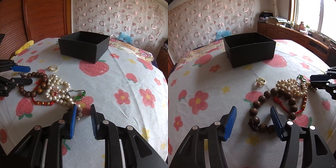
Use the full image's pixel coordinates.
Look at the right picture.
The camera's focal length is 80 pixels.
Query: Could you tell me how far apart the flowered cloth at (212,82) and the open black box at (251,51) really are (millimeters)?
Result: My estimate is 118 mm.
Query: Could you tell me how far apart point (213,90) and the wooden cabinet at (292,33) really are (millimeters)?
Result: My estimate is 1538 mm.
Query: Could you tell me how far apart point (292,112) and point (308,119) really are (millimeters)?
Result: My estimate is 44 mm.
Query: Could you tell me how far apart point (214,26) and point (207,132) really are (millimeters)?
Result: My estimate is 2122 mm.
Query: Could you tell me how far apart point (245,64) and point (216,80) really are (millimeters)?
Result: My estimate is 86 mm.
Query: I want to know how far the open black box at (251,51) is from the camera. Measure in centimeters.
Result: I'd say 18.4 cm.
